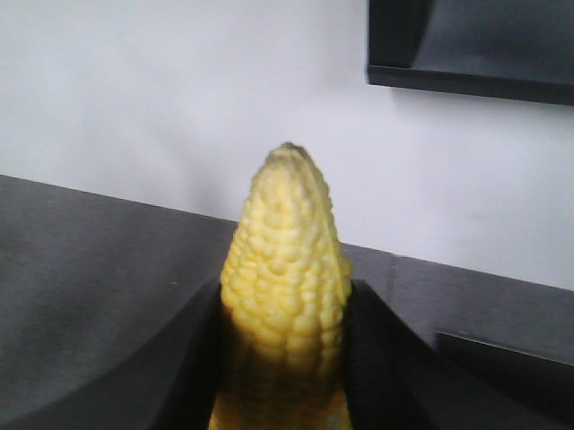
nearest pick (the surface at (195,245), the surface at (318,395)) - the surface at (318,395)
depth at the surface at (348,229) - 25.0in
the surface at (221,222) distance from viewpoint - 28.0in
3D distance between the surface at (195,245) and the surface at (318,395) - 23.6in
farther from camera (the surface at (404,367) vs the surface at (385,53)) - the surface at (385,53)
